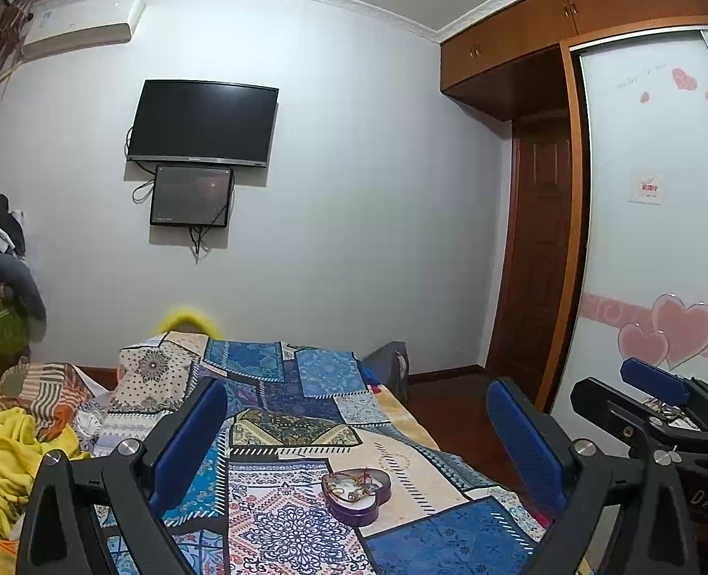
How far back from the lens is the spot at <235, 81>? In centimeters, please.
approx. 135 centimetres
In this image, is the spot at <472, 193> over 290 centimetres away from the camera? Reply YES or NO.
NO
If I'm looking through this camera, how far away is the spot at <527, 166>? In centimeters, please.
approx. 195 centimetres
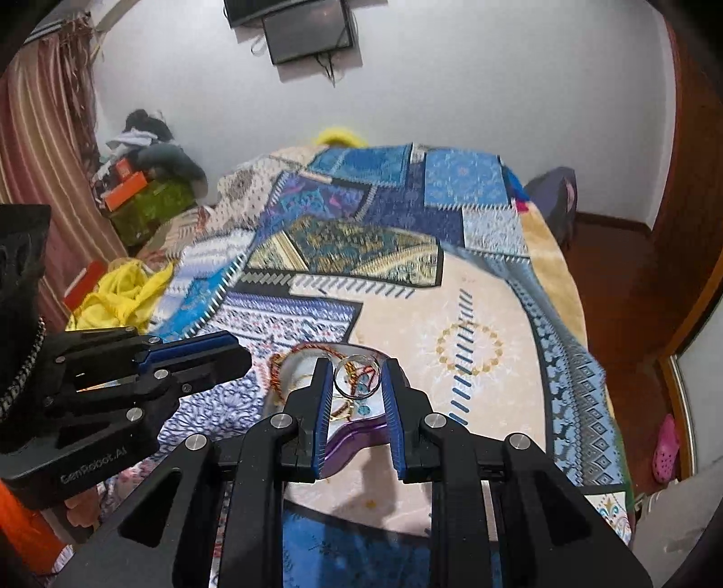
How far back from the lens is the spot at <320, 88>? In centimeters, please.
approx. 107 centimetres
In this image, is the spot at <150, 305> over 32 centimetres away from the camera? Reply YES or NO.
YES
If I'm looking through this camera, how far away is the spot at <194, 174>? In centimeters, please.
approx. 143 centimetres
